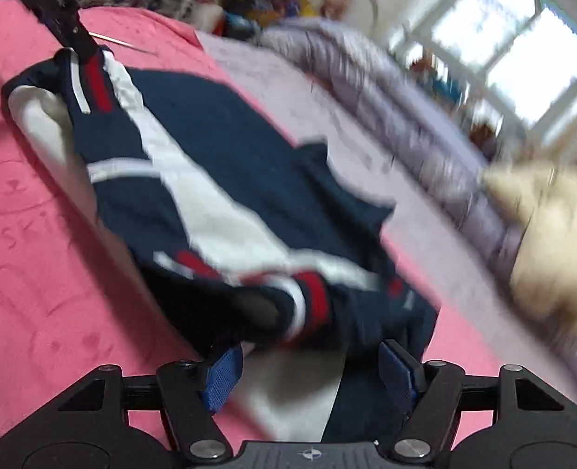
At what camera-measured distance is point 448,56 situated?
8.699 ft

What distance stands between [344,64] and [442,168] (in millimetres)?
466

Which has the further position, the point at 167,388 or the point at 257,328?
the point at 257,328

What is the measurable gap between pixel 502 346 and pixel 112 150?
0.736 meters

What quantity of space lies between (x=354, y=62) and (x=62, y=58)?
996mm

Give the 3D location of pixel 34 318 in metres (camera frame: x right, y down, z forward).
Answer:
(-0.133, 0.039, 0.141)

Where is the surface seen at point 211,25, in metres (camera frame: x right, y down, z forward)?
(-0.441, -1.163, 1.646)

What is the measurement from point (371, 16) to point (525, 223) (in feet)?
7.189

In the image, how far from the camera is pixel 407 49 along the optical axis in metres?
2.777

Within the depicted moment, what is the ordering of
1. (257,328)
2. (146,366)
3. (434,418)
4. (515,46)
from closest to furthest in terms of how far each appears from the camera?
1. (434,418)
2. (257,328)
3. (146,366)
4. (515,46)

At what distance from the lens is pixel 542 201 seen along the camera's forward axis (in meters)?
0.844

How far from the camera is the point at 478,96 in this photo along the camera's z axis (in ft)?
8.572

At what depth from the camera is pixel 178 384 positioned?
7.8cm

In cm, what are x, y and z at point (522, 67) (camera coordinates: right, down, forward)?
(204.2, -156.5, 233.8)

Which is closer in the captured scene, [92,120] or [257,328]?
[257,328]

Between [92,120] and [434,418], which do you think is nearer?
[434,418]

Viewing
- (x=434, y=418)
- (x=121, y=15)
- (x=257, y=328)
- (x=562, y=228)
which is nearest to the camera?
(x=434, y=418)

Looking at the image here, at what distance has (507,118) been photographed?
251.5 cm

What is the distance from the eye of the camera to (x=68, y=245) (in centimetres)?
18.3

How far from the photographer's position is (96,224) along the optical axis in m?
0.196

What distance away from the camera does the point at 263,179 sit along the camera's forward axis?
37.8cm

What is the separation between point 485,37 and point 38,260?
11.492 feet

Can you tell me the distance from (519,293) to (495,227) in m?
0.208
